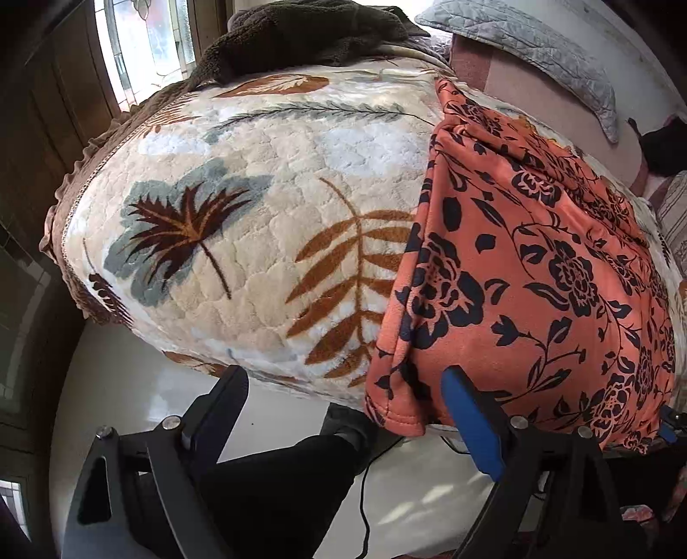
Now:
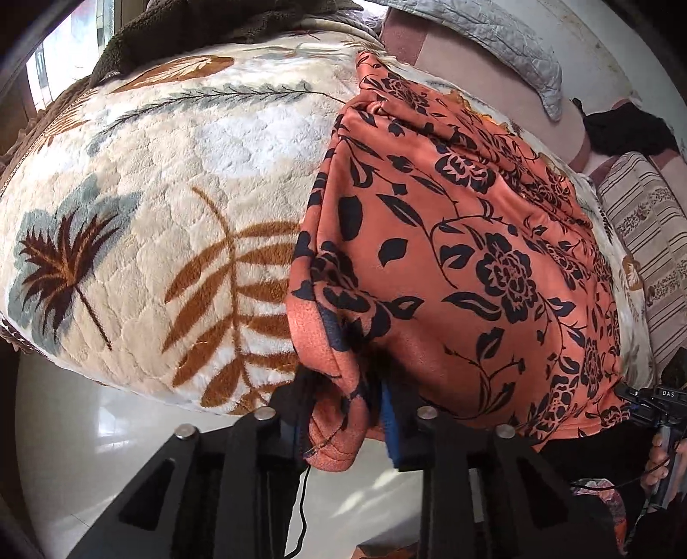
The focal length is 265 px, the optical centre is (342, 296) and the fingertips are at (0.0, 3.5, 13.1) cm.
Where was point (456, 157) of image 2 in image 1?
[528, 174]
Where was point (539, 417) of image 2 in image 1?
[593, 410]
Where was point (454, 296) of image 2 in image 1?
[532, 284]
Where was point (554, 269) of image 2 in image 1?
[613, 275]
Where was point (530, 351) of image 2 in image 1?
[592, 344]
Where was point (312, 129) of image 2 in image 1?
[412, 144]
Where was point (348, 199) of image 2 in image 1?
[449, 199]
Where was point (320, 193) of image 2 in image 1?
[428, 194]
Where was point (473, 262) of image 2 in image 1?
[546, 260]
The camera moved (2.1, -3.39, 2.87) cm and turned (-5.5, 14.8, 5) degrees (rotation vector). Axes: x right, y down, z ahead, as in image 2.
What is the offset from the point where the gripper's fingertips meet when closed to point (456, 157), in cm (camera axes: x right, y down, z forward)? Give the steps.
Match in image 1: (528, 174)
Lens distortion: too large to triangulate
Depth by eye ≈ 19.1 cm
Right of the camera ≈ 9.9 cm
Down from the camera ≈ -12.0 cm
Offset = (right, down, depth) - fingertips = (9.9, -12.0, 19.1) - (0.0, 3.5, 13.1) = (9.9, -15.5, 6.0) cm
Is that point where the fingertips would close? no
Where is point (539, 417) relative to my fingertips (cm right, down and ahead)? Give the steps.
Match in image 1: (593, 410)
Lens distortion: significant, but it mostly cancels in the depth
Corrected for the turn = (593, 410) rotated by (5.5, -14.8, -5) degrees = (488, 349)
Parallax in y = 349 - 417 = -68 px
Pixels from centre = 349 - 296 = 53 px
Depth = (focal length × move down - pixels from centre × move ahead) / parallax = (265 × (-3.39) - 53 × 2.87) / (-68) = (-898.35 - 152.11) / (-68) = -1050.46 / (-68) = 15.4 cm
Right of the camera ≈ 16.1 cm
Down from the camera ≈ 9.9 cm
Offset = (right, down, depth) - fingertips = (16.1, 9.9, 15.4) - (0.0, 3.5, 13.1) = (16.1, 6.4, 2.3) cm
Is that point where the fingertips would close? no
